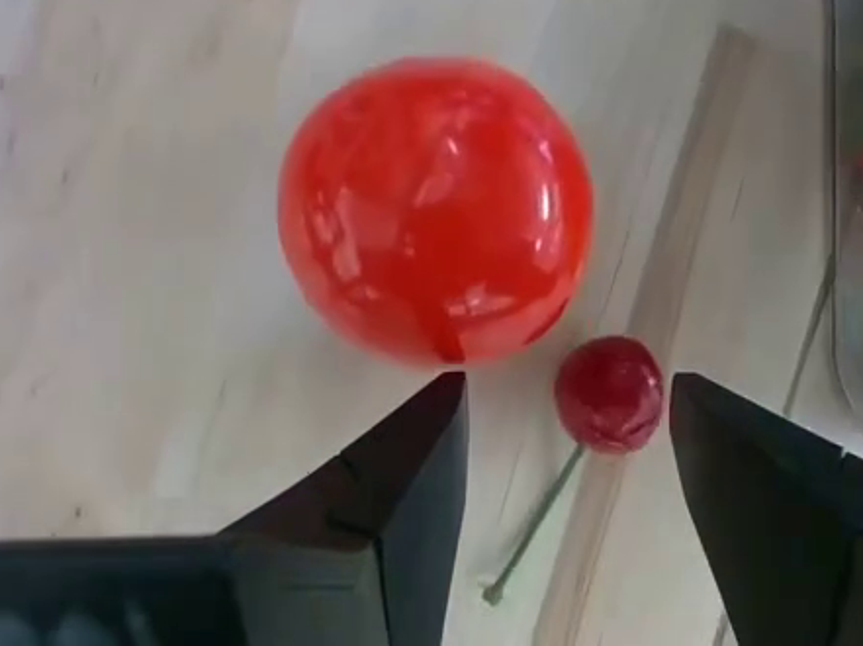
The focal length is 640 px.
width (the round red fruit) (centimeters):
5
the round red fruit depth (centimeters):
9
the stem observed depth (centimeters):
14
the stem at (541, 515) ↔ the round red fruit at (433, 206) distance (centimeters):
8
